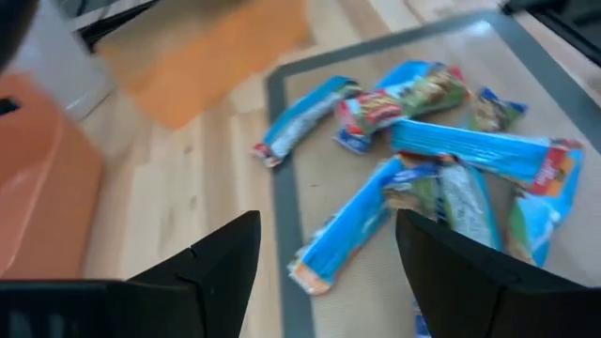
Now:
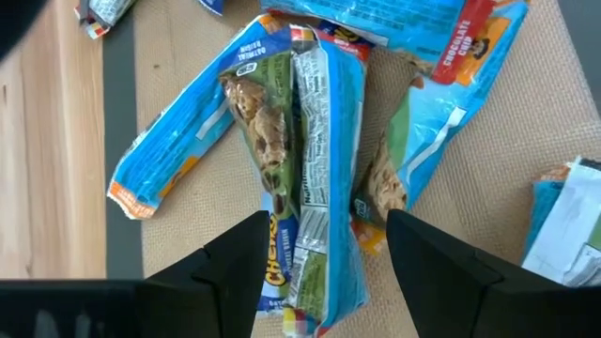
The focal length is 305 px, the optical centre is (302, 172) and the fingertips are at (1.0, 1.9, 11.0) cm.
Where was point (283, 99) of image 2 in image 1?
[431, 204]
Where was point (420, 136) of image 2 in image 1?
[534, 228]
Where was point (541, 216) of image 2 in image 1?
out of view
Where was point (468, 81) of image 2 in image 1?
[556, 194]
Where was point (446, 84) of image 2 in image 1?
[541, 195]
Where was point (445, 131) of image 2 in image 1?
[550, 225]
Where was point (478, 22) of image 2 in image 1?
[557, 160]
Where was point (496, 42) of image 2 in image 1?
[569, 172]
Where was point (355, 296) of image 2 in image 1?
out of view
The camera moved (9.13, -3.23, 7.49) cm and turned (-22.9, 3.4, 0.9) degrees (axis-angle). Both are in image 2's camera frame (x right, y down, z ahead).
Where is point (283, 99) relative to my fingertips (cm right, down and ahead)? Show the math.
Same point in image 1: (431, 204)
Lens distortion: small
Without the rotation = (431, 204) rotated by (22.9, -3.4, -0.9) degrees = (414, 78)
Parallax in x = 414 − 283 = 131 px
Pixels from centre = 414 − 302 = 112 px
Depth = (focal length × move right − pixels from centre × move ahead) ÷ parallax = (305 × 9.13 − 112 × 7.49) ÷ 131 = (2784.65 − 838.88) ÷ 131 = 1945.77 ÷ 131 = 14.9 cm
Right of the camera = (x − centre x) × depth ÷ focal length = (283 − 302) × 14.9 ÷ 305 = -0.9 cm
Down from the camera = (y − centre y) × depth ÷ focal length = (99 − 172) × 14.9 ÷ 305 = -3.6 cm
From the fingertips = (right, down, depth) − fingertips = (-0.9, -3.6, 14.9) − (1.0, 1.9, 11.0) = (-1.9, -5.5, 3.9) cm
Between the fingers? no
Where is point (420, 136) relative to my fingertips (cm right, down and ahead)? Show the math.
Same point in image 1: (534, 228)
Lens distortion: small
Without the rotation = (534, 228) rotated by (22.9, -3.4, -0.9) degrees = (508, 101)
Parallax in x = 508 − 420 = 88 px
Pixels from centre = 508 − 302 = 206 px
Depth = (focal length × move right − pixels from centre × move ahead) ÷ parallax = (305 × 9.13 − 206 × 7.49) ÷ 88 = (2784.65 − 1542.94) ÷ 88 = 1241.71 ÷ 88 = 14.1 cm
Right of the camera = (x − centre x) × depth ÷ focal length = (420 − 302) × 14.1 ÷ 305 = 5.5 cm
Down from the camera = (y − centre y) × depth ÷ focal length = (136 − 172) × 14.1 ÷ 305 = -1.7 cm
From the fingertips = (right, down, depth) − fingertips = (5.5, -1.7, 14.1) − (1.0, 1.9, 11.0) = (4.5, -3.6, 3.1) cm
Between the fingers? no
